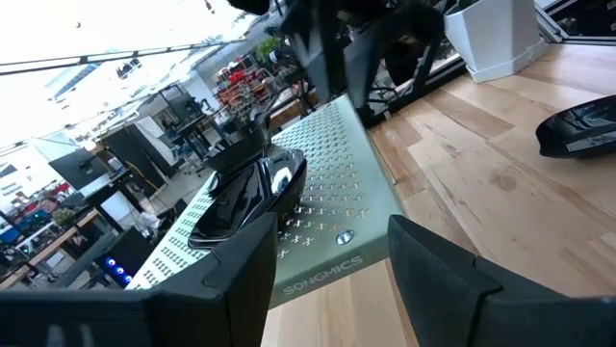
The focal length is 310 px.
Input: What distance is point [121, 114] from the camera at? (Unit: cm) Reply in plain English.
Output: Maybe 456.2 cm.
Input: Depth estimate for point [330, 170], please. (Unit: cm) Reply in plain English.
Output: About 24.4 cm from the camera.
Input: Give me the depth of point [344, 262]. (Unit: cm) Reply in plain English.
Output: Point [344, 262] sits about 15.5 cm away.
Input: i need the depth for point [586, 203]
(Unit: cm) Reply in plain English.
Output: Its depth is about 26.9 cm.
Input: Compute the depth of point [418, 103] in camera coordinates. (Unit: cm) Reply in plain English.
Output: Estimated at 69.1 cm.
